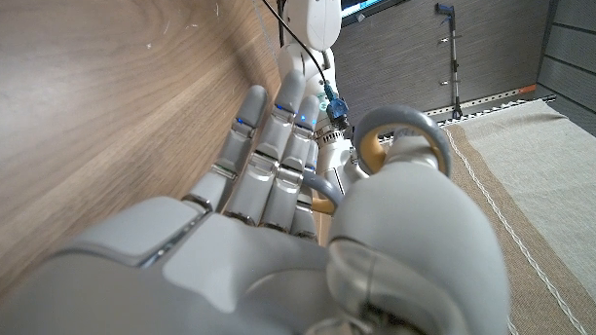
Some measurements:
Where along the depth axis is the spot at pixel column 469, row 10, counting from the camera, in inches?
59
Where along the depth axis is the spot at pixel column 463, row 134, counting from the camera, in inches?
33
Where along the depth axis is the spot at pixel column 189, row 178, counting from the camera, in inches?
9
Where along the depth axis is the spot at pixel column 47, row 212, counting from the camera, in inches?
5
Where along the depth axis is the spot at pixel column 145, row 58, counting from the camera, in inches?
8
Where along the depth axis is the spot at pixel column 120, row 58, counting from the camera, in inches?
7
